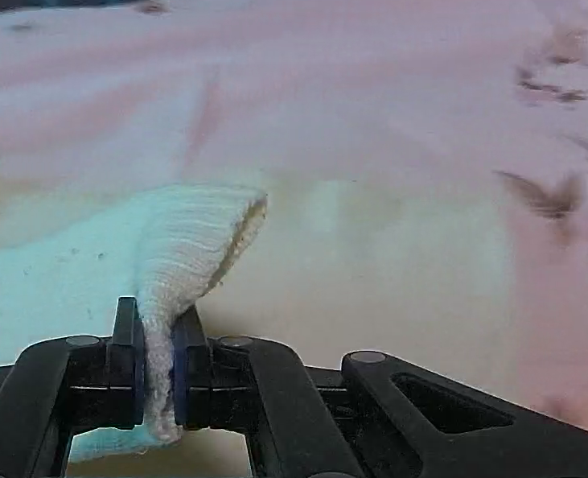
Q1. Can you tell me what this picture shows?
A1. A black robotic gripper pinches a pale mint-coloured knitted item, possibly a sock, above a pink and cream patterned surface.

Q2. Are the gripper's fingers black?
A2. Yes, the gripper's fingers are black.

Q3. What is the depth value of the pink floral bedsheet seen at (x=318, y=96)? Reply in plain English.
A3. Depth: 35.3 centimetres.

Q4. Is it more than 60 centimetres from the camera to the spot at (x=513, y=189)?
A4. nope

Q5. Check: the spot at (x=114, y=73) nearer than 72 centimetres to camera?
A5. yep

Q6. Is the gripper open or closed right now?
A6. Closed on some fabric

